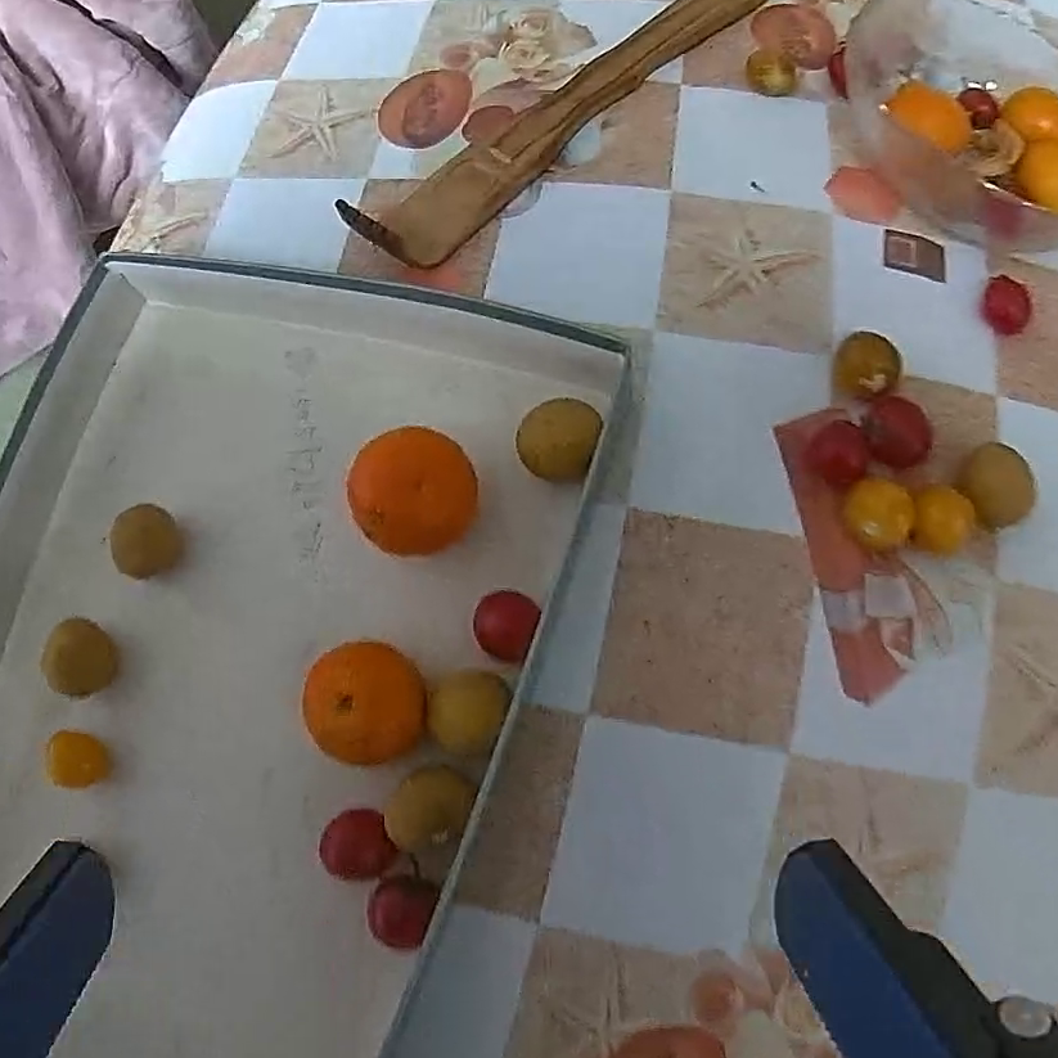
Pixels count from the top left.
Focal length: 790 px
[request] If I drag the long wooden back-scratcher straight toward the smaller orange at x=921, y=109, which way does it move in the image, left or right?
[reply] Right
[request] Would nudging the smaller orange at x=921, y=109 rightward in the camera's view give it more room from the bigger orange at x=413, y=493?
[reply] Yes
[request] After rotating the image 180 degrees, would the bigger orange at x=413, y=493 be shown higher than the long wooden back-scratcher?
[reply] Yes
